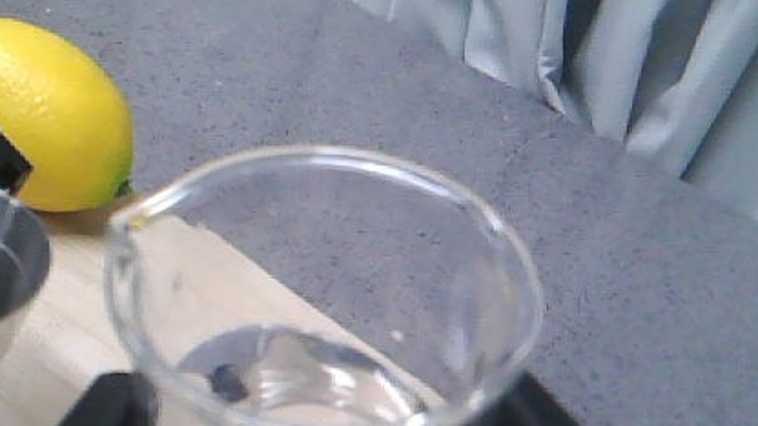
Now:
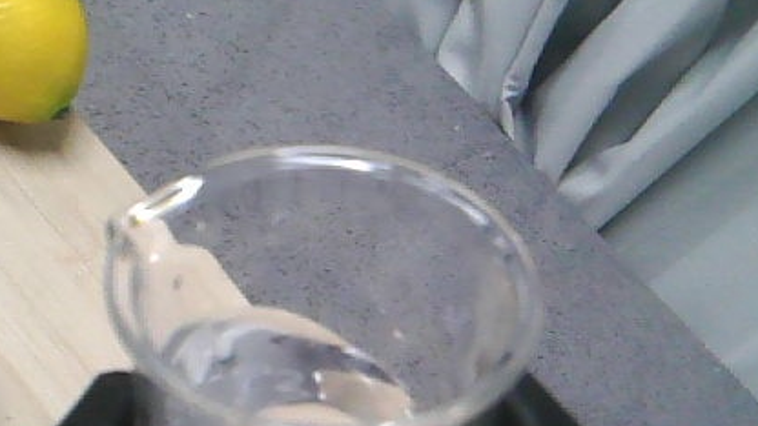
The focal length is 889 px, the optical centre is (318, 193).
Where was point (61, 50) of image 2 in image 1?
[106, 126]
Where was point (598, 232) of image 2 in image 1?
[681, 177]
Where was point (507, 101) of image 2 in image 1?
[547, 77]
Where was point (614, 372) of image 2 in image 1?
[744, 304]
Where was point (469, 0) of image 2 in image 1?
out of view
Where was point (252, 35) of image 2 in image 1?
[282, 85]
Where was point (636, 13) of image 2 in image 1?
out of view
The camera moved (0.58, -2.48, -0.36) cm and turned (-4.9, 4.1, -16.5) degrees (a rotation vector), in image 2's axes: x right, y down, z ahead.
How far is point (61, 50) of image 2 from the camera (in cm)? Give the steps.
In image 1: (106, 126)
Lens distortion: small
With the camera's turn undone = (106, 126) rotated by (4.9, -4.1, 16.5) degrees = (75, -21)
Disparity in y = -21 - 50 = -71 px
Pixels from centre = -21 - 193 = -214 px
Depth = (focal length · move down - pixels from centre · move ahead) / disparity = (889 · (-2.48) - (-214) · (-0.36)) / (-71) = (-2204.72 - 77.04) / (-71) = -2281.76 / (-71) = 32.1 cm
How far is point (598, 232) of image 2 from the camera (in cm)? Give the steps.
In image 1: (681, 177)
Lens distortion: small
With the camera's turn undone = (681, 177) rotated by (4.9, -4.1, 16.5) degrees = (610, 196)
Disparity in y = 196 - 232 = -36 px
Pixels from centre = 196 - 193 = 3 px
Depth = (focal length · move down - pixels from centre · move ahead) / disparity = (889 · (-2.48) - 3 · (-0.36)) / (-36) = (-2204.72 - (-1.08)) / (-36) = -2203.64 / (-36) = 61.2 cm
